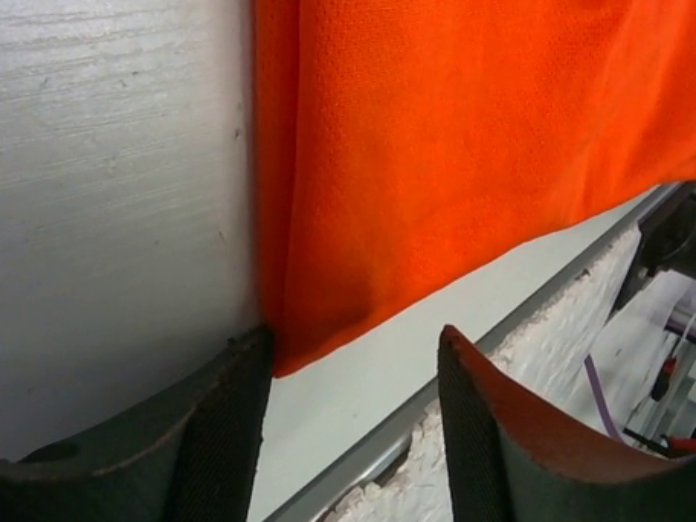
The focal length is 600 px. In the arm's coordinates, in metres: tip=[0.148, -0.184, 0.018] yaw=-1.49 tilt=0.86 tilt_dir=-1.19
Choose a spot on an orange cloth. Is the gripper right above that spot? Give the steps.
Orange cloth: at (489, 64)
Going straight down, the gripper lands at: (321, 345)
Error right in the image ≈ 0.064 m
Error up in the image ≈ 0.059 m
Image right, in the arm's axes = (cos(yaw), sin(yaw)) = (cos(-1.49), sin(-1.49)) = (0.081, -0.997)
Image up, in the arm's axes = (-sin(yaw), cos(yaw)) = (0.997, 0.081)
Move = error right × image right + error up × image up = 0.064 × (0.081, -0.997) + 0.059 × (0.997, 0.081) = (0.064, -0.059) m
Target = tip + move = (0.148, -0.184) + (0.064, -0.059) = (0.212, -0.243) m
Distance to move = √(0.064² + (-0.059)²) = 0.087 m
Lined up (within 0.02 m)? 0.087 ≥ 0.02, so no
